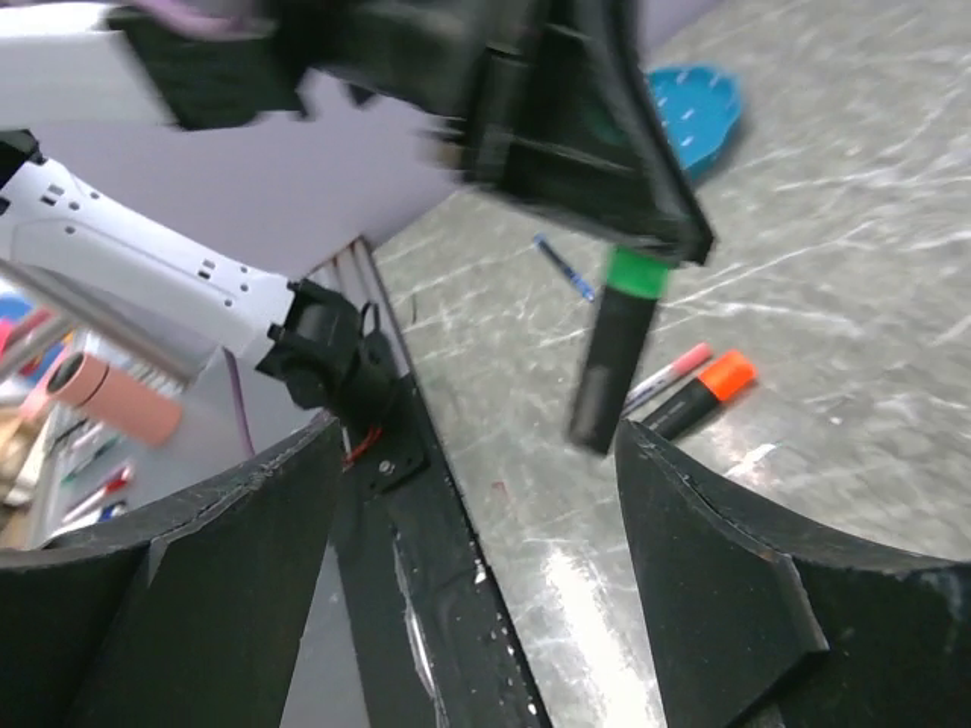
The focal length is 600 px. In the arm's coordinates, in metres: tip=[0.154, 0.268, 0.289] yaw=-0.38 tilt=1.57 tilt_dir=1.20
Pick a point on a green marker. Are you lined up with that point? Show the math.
Green marker: pixel (607, 379)
Spot straight below the gripper: (717, 669)
Gap right in the image ≈ 0.013 m, after correcting for the viewing angle (in raw pixels, the point is left of the landing spot)
Gap up in the image ≈ 0.068 m
Image right, in the arm's axes = (cos(yaw), sin(yaw)) = (cos(-0.38), sin(-0.38)) = (0.929, -0.371)
Image up, in the arm's axes = (-sin(yaw), cos(yaw)) = (0.371, 0.929)
Move = gap right × image right + gap up × image up = 0.013 × (0.929, -0.371) + 0.068 × (0.371, 0.929) = (0.037, 0.058) m
Target = tip + move = (0.154, 0.268) + (0.037, 0.058) = (0.191, 0.326) m
Length of the move = √(0.037² + 0.058²) = 0.069 m
Lined up (within 0.02 m)? 0.069 ≥ 0.02, so no
